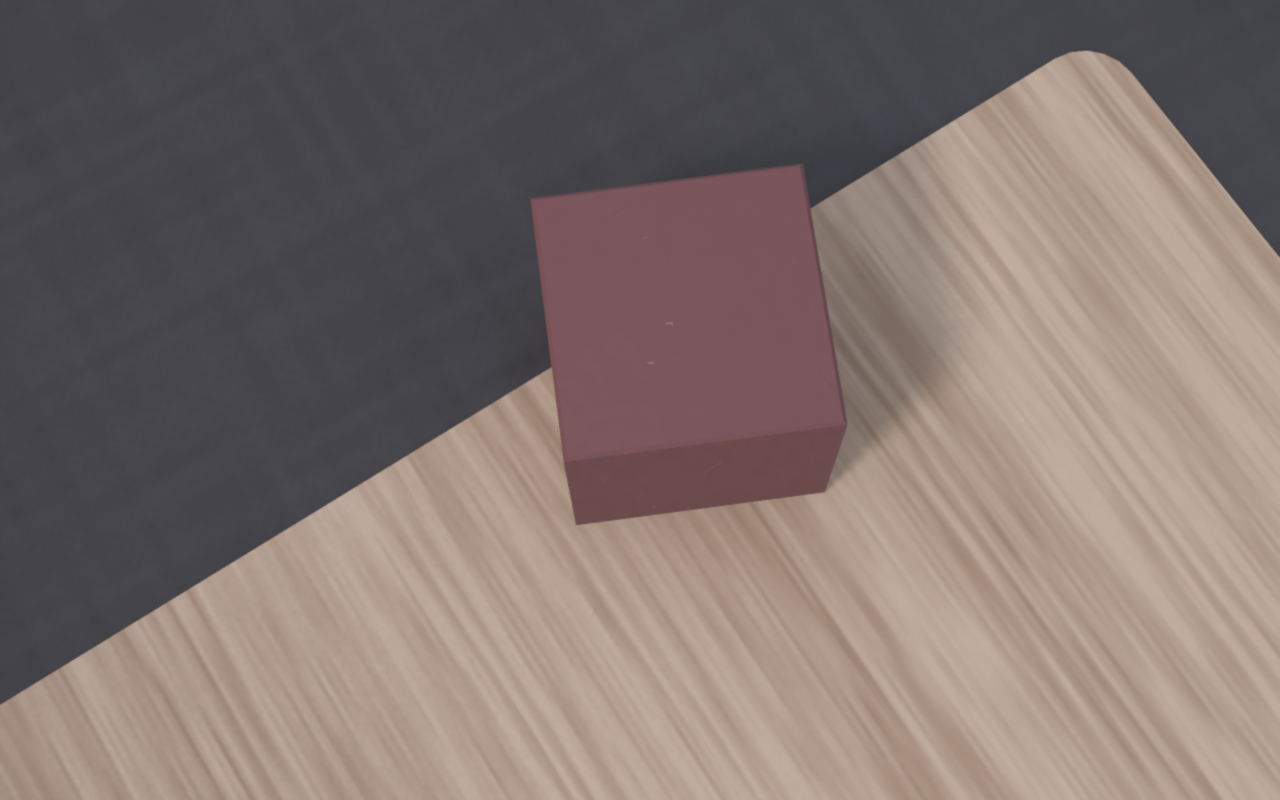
how far away is the spot at pixel 454,529 from the camera in this shot
No need to be exact. -> The distance from the camera to the spot at pixel 454,529 comes out to 31cm.
The block at 689,343 and the spot at pixel 537,226: distance? No need to be exact. -> Measured point to point, the block at 689,343 and the spot at pixel 537,226 are 3cm apart.
Quick one: depth of the block at 689,343? No need to be exact. -> In this image, the depth of the block at 689,343 is roughly 27cm.
If you stretched a string from the spot at pixel 687,508 straight to the spot at pixel 1236,348, how long would it be? No need to be exact. -> Between the spot at pixel 687,508 and the spot at pixel 1236,348, the distance is 10cm.
camera to the spot at pixel 782,656 distance pls
No need to be exact. -> The range from the camera to the spot at pixel 782,656 is 30cm.
Work out how far the spot at pixel 1236,348 is from the camera's viewpoint. No need to be exact. -> In this image, the depth of the spot at pixel 1236,348 is roughly 31cm.
What is the depth value of the spot at pixel 687,508? No need to be exact. -> The camera depth at the spot at pixel 687,508 is 30cm.
Find the depth of the spot at pixel 515,437. No need to be exact. -> The image puts the spot at pixel 515,437 at a depth of 31cm.
